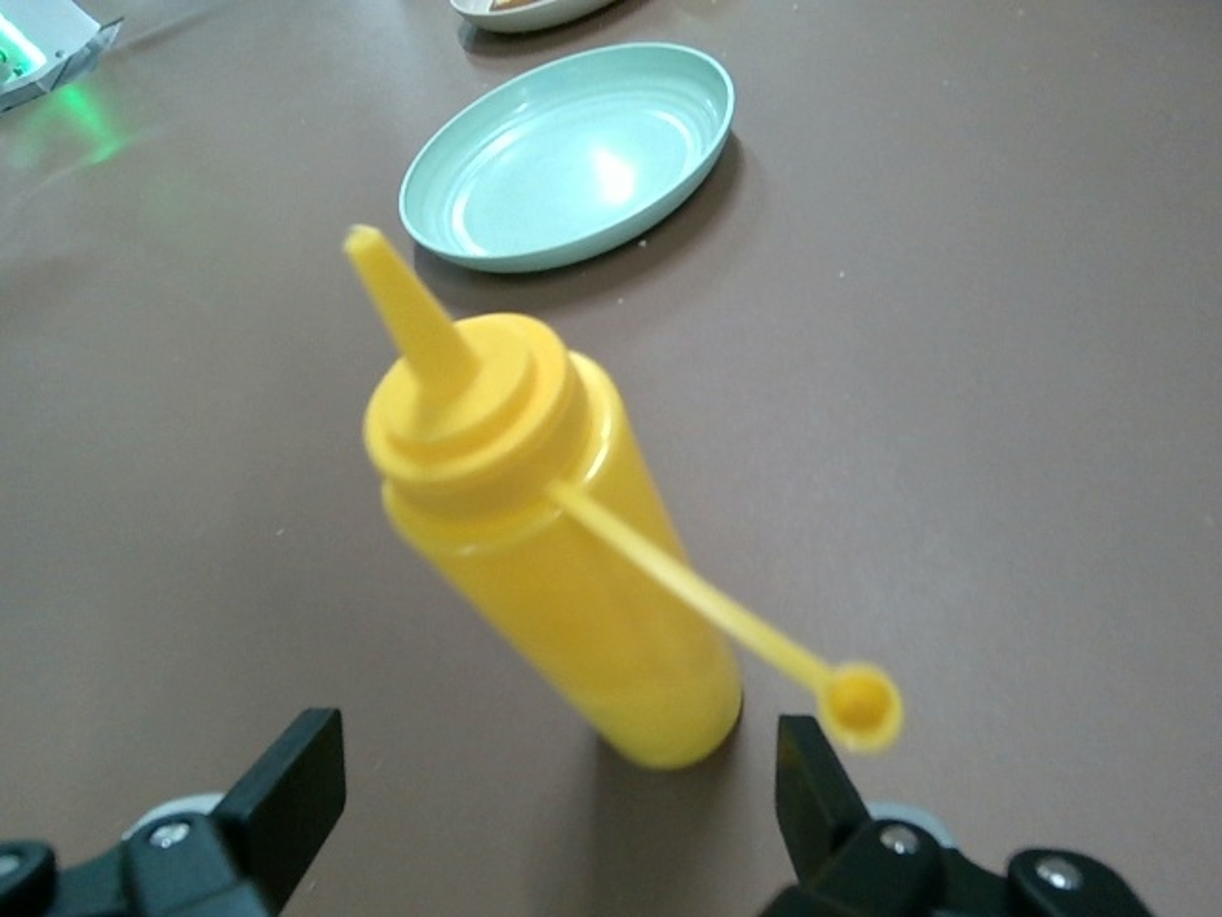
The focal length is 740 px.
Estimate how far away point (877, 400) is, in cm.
27.9
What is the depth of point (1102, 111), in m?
0.336
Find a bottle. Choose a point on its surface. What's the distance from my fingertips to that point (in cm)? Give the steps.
Where the fingertips would meet: at (567, 731), depth ≈ 16.4 cm
Bottle: at (489, 415), depth ≈ 11.2 cm
Ahead = object depth - fingertip depth = 11.2 - 16.4 = -5.2 cm
Right of the fingertips ≈ -0.8 cm
Down from the fingertips ≈ -6.7 cm
Total distance = √(ahead² + right² + down²) = √((-5.2)² + (-0.8)² + (-6.7)²) = 8.5 cm
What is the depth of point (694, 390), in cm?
30.9
